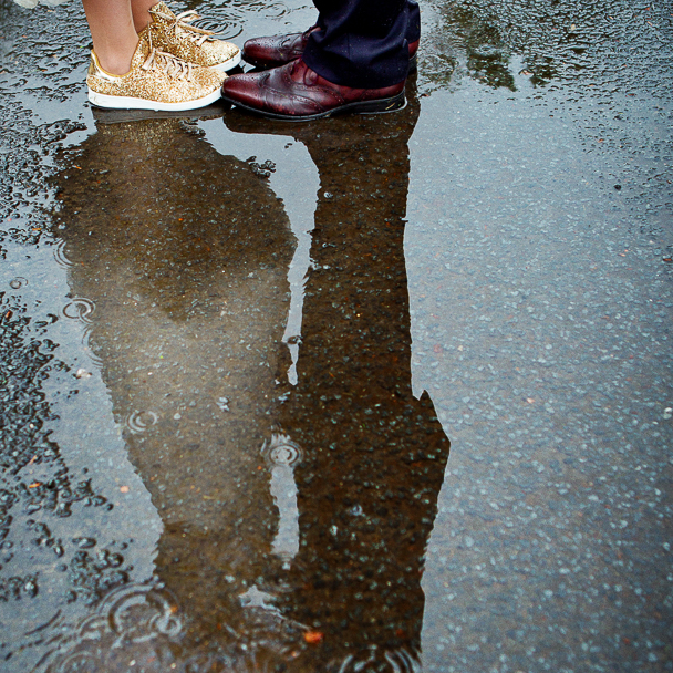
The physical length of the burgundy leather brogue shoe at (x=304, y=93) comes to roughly 0.3 m.
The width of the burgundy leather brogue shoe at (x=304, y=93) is 0.1 m.
